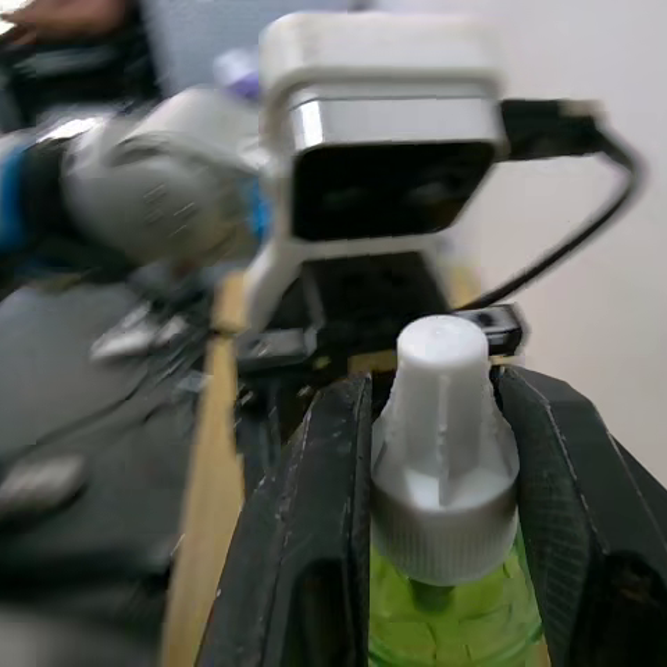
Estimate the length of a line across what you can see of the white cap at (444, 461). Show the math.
Real size ≈ 4.5 cm
Opposite edges: (444, 316), (444, 584)
Size in pixels = 584 - 316 = 268 px
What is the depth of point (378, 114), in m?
0.10
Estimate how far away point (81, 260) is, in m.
0.22
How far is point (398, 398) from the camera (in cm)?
8.5
